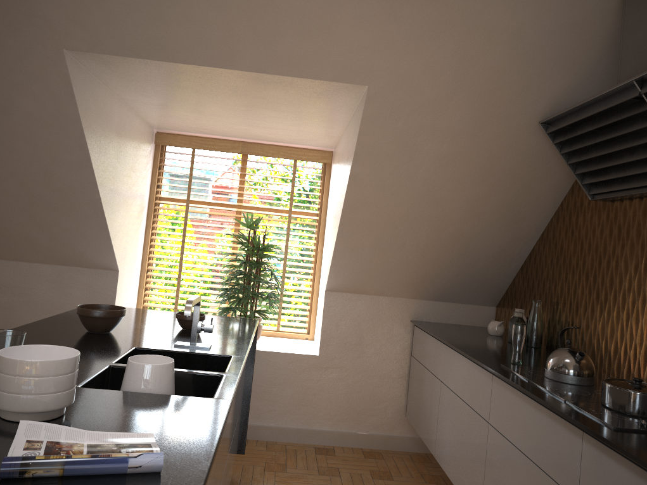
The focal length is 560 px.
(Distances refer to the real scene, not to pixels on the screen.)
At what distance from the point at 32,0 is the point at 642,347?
10.0 feet

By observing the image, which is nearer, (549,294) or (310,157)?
(549,294)

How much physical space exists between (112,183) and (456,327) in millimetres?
2492

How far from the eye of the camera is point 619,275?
2656mm

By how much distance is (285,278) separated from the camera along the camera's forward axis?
4.69m

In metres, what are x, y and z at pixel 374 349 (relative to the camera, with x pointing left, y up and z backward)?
(-0.36, -0.77, -4.06)

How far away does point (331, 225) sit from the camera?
13.4ft

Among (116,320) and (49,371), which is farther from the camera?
(116,320)

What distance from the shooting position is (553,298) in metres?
3.27

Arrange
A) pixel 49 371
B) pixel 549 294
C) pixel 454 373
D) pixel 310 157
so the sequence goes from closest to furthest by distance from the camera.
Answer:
pixel 49 371 < pixel 454 373 < pixel 549 294 < pixel 310 157

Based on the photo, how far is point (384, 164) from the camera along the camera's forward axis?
10.2 ft

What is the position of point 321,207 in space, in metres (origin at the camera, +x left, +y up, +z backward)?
(0.02, 0.29, -4.69)

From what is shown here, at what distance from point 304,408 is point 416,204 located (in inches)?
67.3

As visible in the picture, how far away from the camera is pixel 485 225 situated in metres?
3.45

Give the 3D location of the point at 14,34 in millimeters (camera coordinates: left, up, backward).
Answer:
(1424, 960, -2552)

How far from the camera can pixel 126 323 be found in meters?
2.80

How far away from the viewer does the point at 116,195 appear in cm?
367

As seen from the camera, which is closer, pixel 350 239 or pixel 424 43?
pixel 424 43

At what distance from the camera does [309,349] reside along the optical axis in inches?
167

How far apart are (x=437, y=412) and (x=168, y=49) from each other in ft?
8.03

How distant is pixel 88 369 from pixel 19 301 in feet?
8.01

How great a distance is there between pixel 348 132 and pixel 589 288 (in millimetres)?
1615

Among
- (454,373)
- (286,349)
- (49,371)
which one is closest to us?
(49,371)
